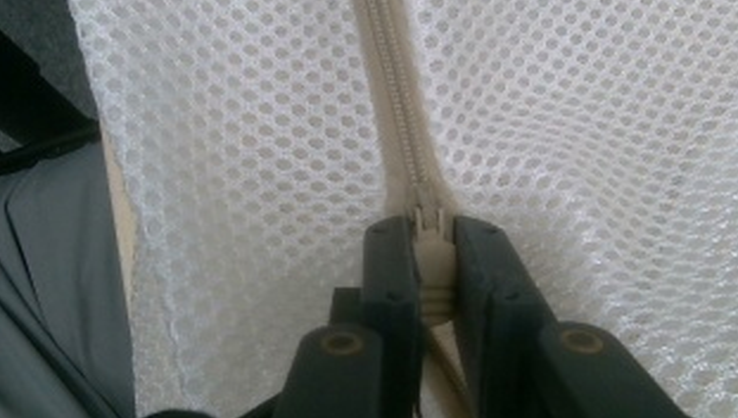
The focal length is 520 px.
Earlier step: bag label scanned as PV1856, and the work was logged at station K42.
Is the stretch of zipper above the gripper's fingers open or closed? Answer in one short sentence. The zipper above the fingers is closed.
distance camera the beige zipper located at (385,46)
Reply in plain English. The z-distance from the camera to the beige zipper located at (385,46) is 3.9 inches.
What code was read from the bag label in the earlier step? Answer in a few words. The code was PV1856.
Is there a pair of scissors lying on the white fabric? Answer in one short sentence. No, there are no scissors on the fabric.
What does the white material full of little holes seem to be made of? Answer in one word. Mesh
Which one is closer to the lens, the spot at (532,20) or the spot at (411,402), in this image? Reply in plain English. Of the two, the spot at (532,20) and the spot at (411,402), the one nearest the camera is the spot at (411,402).
